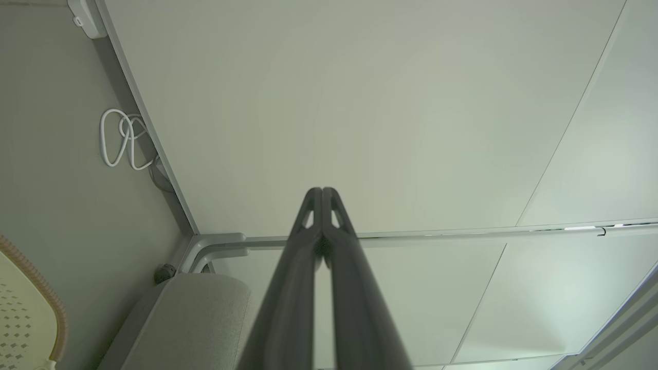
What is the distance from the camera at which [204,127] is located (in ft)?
2.238

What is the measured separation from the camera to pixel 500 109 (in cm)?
66.5

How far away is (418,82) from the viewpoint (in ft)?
2.065

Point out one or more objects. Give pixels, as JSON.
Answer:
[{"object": "basket", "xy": [31, 288]}]

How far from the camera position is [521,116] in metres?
0.676

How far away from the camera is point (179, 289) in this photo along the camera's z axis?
2.057ft

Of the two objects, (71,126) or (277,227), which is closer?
(71,126)

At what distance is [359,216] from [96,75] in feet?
2.712

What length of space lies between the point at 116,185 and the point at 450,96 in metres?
0.898

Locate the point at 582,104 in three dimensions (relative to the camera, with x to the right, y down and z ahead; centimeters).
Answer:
(68.6, -19.9, 65.4)

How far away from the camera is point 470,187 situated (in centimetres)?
81.1

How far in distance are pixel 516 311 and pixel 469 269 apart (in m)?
0.482

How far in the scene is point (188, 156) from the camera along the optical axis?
2.399 ft

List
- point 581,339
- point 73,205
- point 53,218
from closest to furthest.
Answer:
point 53,218 → point 73,205 → point 581,339

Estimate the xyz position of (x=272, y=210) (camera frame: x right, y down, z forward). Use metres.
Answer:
(-0.192, 0.115, 0.850)

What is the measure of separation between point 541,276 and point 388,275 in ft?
2.158

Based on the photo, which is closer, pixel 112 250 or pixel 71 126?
pixel 71 126

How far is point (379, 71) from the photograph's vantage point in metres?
0.613
